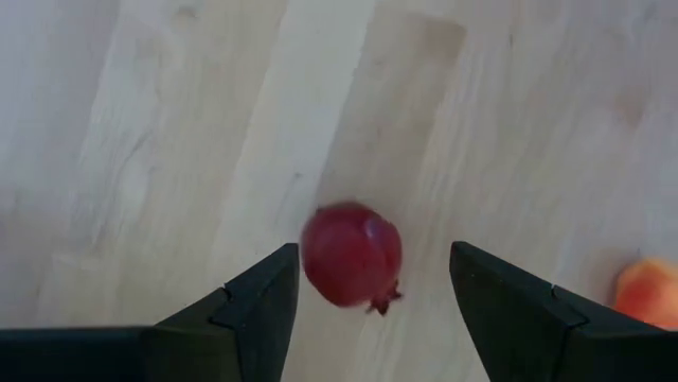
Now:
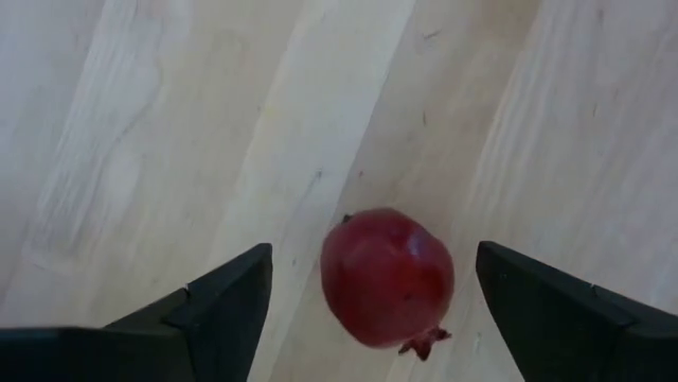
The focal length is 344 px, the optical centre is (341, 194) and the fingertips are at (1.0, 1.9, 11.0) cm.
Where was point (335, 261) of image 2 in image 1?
[311, 244]
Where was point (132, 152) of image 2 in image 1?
[143, 164]
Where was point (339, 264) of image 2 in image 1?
[315, 246]
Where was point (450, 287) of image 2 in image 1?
[397, 258]
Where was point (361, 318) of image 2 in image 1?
[333, 286]
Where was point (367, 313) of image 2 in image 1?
[337, 281]
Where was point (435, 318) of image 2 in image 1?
[387, 281]
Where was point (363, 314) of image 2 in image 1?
[334, 282]
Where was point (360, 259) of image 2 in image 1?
[331, 242]
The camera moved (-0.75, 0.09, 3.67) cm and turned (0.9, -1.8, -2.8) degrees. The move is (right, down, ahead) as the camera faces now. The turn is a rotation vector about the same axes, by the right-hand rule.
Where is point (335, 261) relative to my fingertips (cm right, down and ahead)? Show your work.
Same point in image 1: (311, 244)
Lens distortion: small
With the camera's turn undone = (311, 244) rotated by (-0.9, 1.8, 2.8) degrees = (319, 248)
Shift in x = 319 - 335 = -16 px
Pixels from centre = 319 - 341 = -22 px
Depth = (focal length * move right - pixels from centre * move ahead) / shift = (344 * (-0.75) - (-22) * 3.67) / (-16) = (-258 - (-80.74)) / (-16) = -177.26 / (-16) = 11.1 cm
Right of the camera = (x - centre x) * depth / focal length = (335 - 341) * 11.1 / 344 = -0.2 cm
Down from the camera = (y - centre y) * depth / focal length = (261 - 194) * 11.1 / 344 = 2.2 cm
From the fingertips = (right, down, depth) - fingertips = (-0.2, 2.2, 11.1) - (1.0, 1.9, 11.0) = (-1.2, 0.3, 0.1) cm
Between the fingers? yes
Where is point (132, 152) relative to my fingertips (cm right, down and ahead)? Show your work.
Same point in image 1: (143, 164)
Lens distortion: small
With the camera's turn undone = (143, 164) rotated by (-0.9, 1.8, 2.8) degrees = (159, 161)
Shift in x = 159 - 132 = 27 px
Pixels from centre = 159 - 341 = -182 px
Depth = (focal length * move right - pixels from centre * move ahead) / shift = (344 * (-0.75) - (-182) * 3.67) / 27 = (-258 - (-667.94)) / 27 = 409.94 / 27 = 15.2 cm
Right of the camera = (x - centre x) * depth / focal length = (132 - 341) * 15.2 / 344 = -9.2 cm
Down from the camera = (y - centre y) * depth / focal length = (152 - 194) * 15.2 / 344 = -1.9 cm
From the fingertips = (right, down, depth) - fingertips = (-9.2, -1.9, 15.2) - (1.0, 1.9, 11.0) = (-10.2, -3.8, 4.2) cm
Between the fingers? no
